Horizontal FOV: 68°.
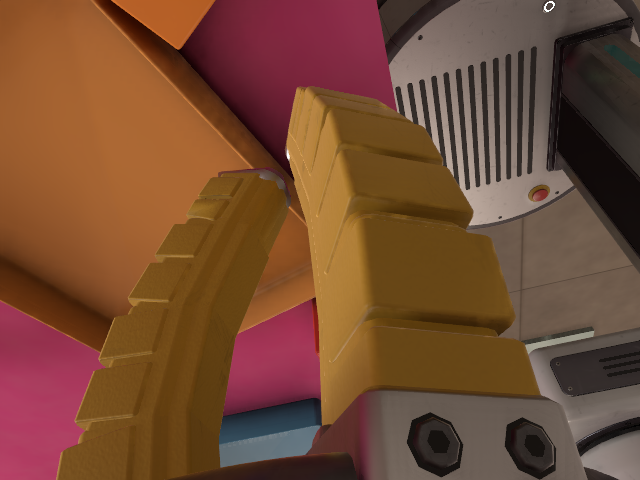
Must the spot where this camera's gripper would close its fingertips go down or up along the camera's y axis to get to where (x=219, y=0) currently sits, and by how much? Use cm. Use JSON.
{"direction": "up", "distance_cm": 12.8}

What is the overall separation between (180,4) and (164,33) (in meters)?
0.018

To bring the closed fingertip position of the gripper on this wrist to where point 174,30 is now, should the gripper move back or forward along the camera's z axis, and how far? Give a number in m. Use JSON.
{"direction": "forward", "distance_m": 0.113}

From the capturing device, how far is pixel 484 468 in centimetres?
3.8

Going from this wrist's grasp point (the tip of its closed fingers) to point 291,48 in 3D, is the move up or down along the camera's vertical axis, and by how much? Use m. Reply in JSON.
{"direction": "up", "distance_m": 0.108}

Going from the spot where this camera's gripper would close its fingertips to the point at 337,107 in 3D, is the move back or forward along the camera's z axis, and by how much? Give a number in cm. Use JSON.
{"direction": "back", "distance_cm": 5.8}

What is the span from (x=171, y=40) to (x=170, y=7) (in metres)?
0.017

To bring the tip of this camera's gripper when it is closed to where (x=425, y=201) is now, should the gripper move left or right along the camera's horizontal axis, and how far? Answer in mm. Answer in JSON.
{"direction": "right", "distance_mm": 18}

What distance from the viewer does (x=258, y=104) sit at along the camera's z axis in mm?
340

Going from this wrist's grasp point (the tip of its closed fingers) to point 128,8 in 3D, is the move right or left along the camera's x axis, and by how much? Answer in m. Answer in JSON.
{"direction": "left", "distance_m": 0.093}

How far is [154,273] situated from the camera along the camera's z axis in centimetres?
11.6

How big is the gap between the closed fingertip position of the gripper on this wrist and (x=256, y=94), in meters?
0.216

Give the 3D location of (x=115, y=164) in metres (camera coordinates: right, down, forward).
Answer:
(-0.155, -0.057, 0.363)

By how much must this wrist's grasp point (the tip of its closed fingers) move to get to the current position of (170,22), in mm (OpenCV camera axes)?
(-74, -96, 110)

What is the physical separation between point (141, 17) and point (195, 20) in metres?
0.027

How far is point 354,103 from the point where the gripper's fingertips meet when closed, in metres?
0.051

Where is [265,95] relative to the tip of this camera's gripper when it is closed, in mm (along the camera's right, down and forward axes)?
(-34, -84, 196)

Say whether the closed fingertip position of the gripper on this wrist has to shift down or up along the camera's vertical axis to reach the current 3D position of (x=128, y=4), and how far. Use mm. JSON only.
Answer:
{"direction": "up", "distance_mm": 102}

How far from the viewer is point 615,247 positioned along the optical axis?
1587 millimetres

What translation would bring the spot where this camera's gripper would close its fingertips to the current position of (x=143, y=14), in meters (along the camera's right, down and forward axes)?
(-0.087, -0.098, 0.107)
